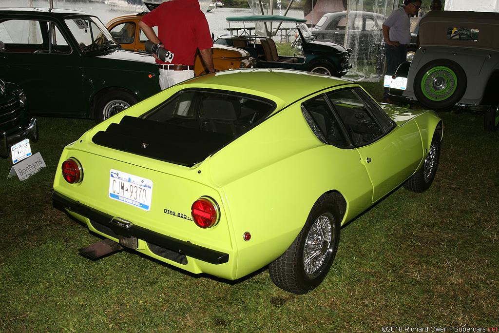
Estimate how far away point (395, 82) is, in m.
7.207
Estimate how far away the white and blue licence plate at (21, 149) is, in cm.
450.8
